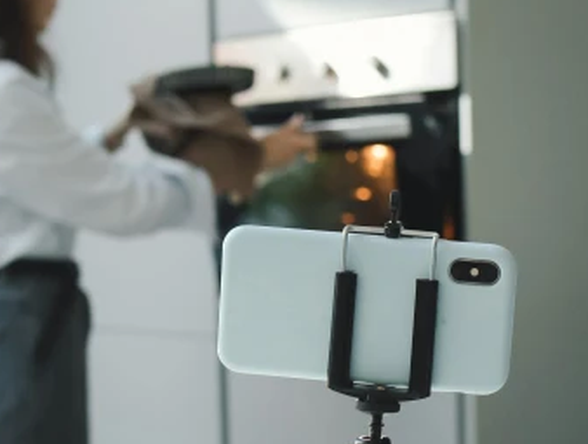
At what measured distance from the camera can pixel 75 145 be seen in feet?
7.29

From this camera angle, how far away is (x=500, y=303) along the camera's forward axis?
0.77m

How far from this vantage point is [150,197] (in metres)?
2.32

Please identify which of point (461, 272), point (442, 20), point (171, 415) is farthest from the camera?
point (171, 415)

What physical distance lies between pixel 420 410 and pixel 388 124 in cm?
50

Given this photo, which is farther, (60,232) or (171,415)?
(171,415)

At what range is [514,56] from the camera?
7.73 feet

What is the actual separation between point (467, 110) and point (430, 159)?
0.11m

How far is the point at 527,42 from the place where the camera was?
2.39 m

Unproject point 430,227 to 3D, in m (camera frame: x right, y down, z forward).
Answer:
(0.24, 0.01, 2.35)

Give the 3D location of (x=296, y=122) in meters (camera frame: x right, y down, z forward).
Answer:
(0.00, -0.18, 2.41)

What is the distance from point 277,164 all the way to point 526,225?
45cm

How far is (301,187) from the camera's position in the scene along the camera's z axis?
2.54 meters

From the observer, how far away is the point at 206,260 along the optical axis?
2.68 metres

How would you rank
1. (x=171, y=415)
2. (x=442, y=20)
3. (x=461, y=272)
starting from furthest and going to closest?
(x=171, y=415), (x=442, y=20), (x=461, y=272)

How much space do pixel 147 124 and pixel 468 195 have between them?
0.57 metres

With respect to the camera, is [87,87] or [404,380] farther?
[87,87]

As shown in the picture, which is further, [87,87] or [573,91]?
[87,87]

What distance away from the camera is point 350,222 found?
248 cm

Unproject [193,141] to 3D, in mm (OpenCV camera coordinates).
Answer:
(-175, -140, 2376)

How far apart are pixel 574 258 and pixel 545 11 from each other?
451 millimetres

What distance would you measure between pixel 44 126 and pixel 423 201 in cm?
65

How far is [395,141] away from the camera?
7.77 ft
